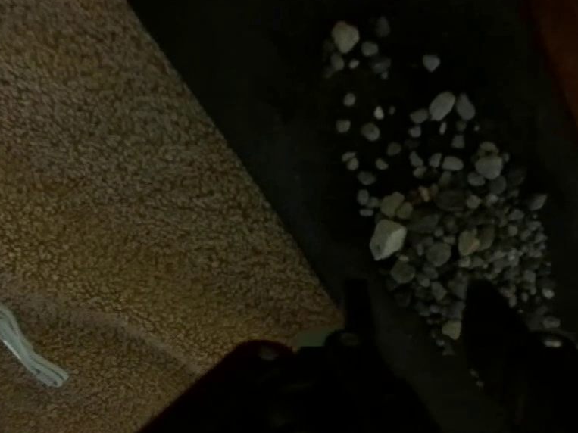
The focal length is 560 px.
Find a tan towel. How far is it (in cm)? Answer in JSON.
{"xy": [51, 210], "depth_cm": 21.9}
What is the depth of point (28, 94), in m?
0.201
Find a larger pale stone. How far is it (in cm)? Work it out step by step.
Pixel: (388, 240)
Edge pixels: (380, 260), (394, 221)
Size in the image = √((394 - 380)² + (260 - 221)²) = 41 px
Actual size ≈ 1.5 cm
Distance from the camera = focal length × actual size / size in the image = 560 × 1.5 / 41 = 20.5 cm
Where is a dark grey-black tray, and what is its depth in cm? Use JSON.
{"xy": [294, 134], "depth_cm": 19.1}
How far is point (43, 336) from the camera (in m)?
0.243
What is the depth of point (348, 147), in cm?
19.2
